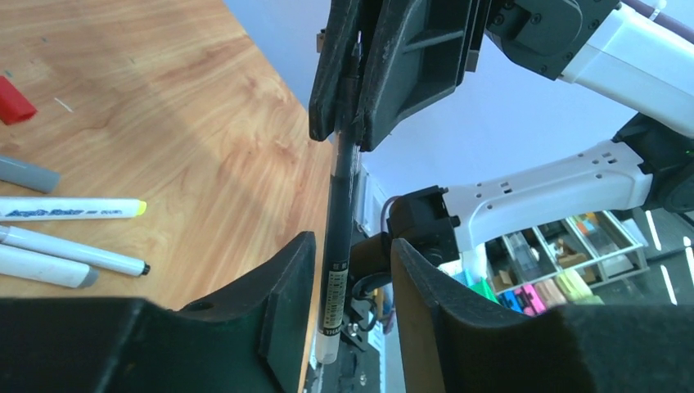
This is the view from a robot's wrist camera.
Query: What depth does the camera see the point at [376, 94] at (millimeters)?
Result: 101 millimeters.
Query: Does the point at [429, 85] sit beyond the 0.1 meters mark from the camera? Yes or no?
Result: Yes.
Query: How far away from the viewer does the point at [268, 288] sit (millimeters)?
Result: 87 millimeters.
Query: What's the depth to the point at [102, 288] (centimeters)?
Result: 19.9 centimeters.
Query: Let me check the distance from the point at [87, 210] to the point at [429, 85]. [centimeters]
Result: 20.2 centimeters.
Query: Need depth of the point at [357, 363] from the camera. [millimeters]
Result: 374 millimeters.
